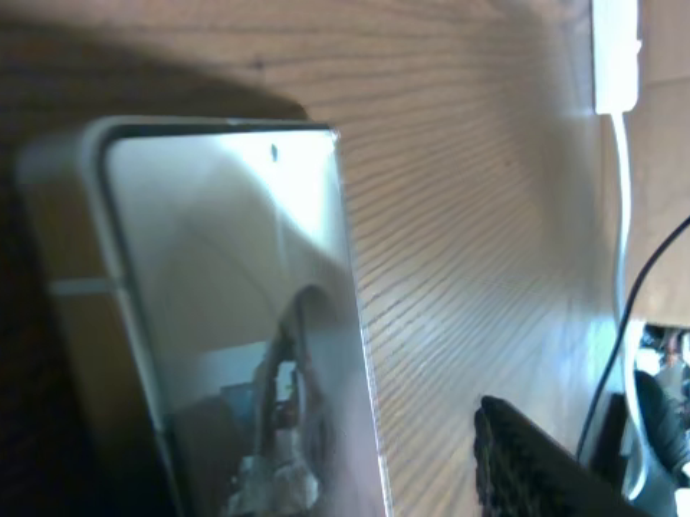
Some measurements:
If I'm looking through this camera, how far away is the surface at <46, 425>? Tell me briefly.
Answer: 7.0 centimetres or so.
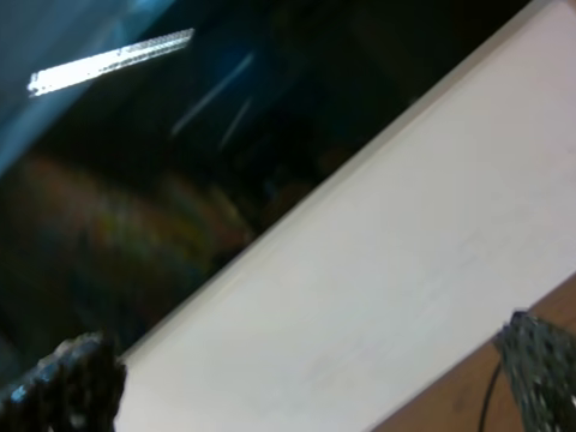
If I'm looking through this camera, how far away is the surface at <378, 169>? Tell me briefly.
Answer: 65.0 centimetres or so.
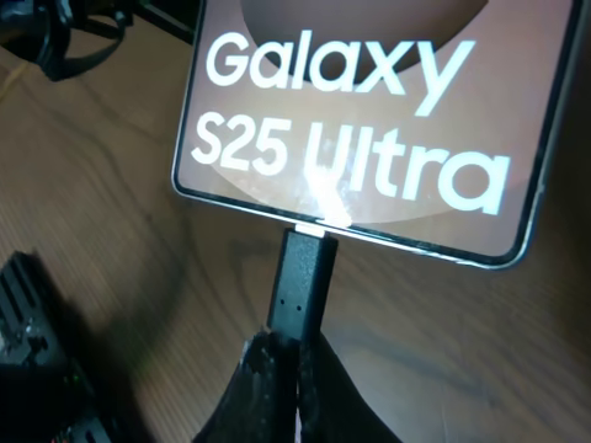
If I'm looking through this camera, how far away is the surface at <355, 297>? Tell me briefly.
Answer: 28.2 centimetres or so.
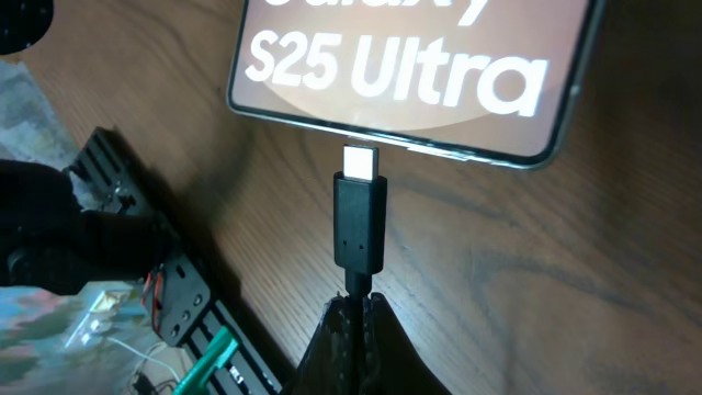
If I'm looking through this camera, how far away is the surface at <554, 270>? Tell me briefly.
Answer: 22.7 centimetres or so.
